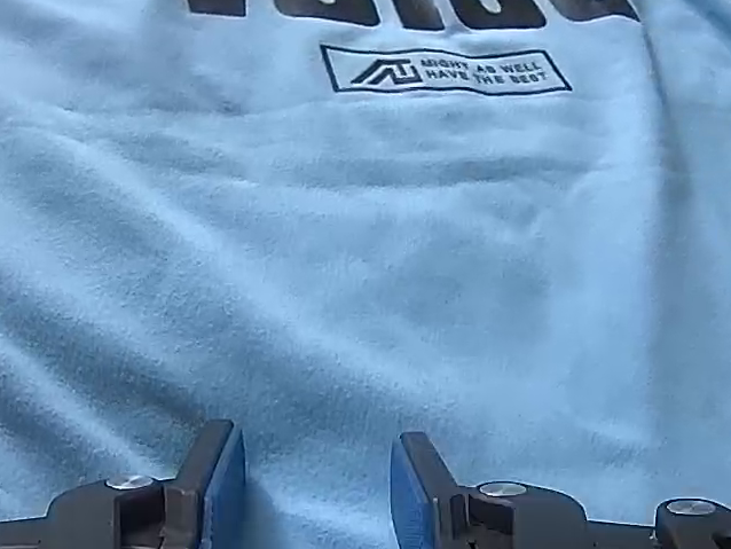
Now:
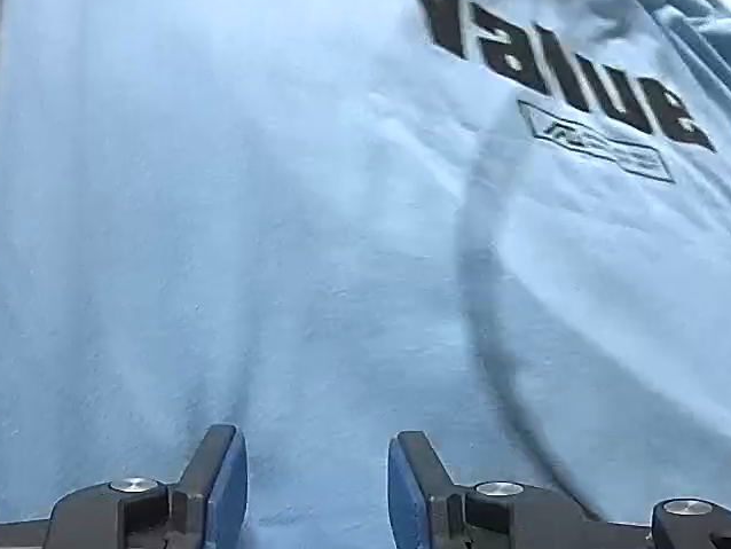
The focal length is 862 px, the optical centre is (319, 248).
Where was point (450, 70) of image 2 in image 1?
[213, 39]
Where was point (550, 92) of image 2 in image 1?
[379, 19]
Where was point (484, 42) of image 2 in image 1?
out of view
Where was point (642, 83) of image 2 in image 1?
out of view
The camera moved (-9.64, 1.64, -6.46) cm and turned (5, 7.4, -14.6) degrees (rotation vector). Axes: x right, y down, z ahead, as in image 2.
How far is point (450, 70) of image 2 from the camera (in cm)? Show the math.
Match in image 1: (213, 39)
Lens distortion: small
Without the rotation = (213, 39) rotated by (-5, -7.4, 14.6) degrees = (149, 79)
Shift in x = 149 - 450 = -301 px
Pixels from centre = 149 - 319 = -170 px
Depth = (focal length * move right - pixels from centre * move ahead) / shift = (862 * (-9.64) - (-170) * (-6.46)) / (-301) = (-8309.68 - 1098.2) / (-301) = -9407.88 / (-301) = 31.3 cm
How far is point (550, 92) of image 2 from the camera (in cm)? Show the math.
Match in image 1: (379, 19)
Lens distortion: too large to triangulate
Depth by eye: about 33.8 cm
